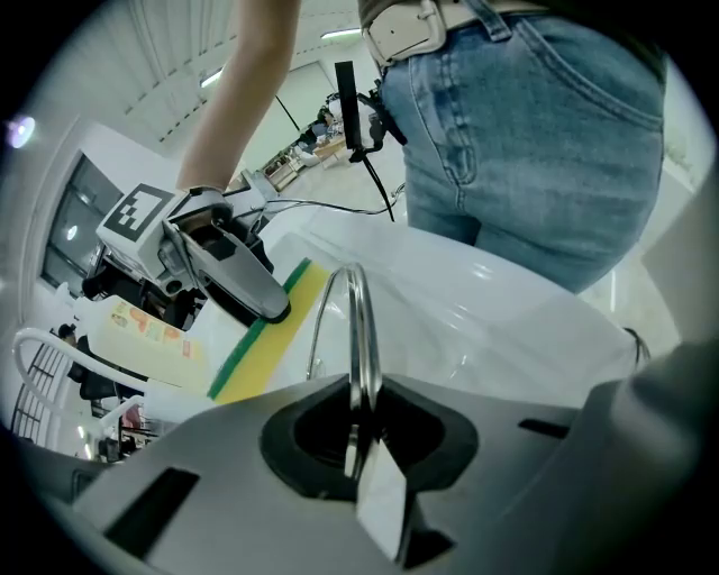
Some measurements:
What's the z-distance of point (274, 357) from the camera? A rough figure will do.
around 10 centimetres
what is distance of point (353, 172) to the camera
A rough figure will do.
around 221 centimetres
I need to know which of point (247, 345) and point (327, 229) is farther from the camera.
point (327, 229)
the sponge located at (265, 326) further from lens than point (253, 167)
no
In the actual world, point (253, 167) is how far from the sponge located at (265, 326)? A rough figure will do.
around 394 centimetres
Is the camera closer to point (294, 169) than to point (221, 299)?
no
